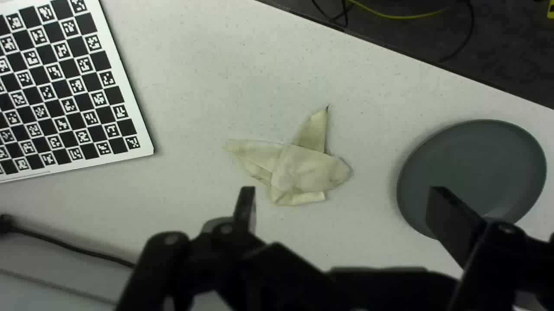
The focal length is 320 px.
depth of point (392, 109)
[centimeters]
around 55.3 centimeters
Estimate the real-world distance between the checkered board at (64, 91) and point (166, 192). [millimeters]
around 263 millimeters
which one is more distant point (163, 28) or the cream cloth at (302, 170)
the cream cloth at (302, 170)
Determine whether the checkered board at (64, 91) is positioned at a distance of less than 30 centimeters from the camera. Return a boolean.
false
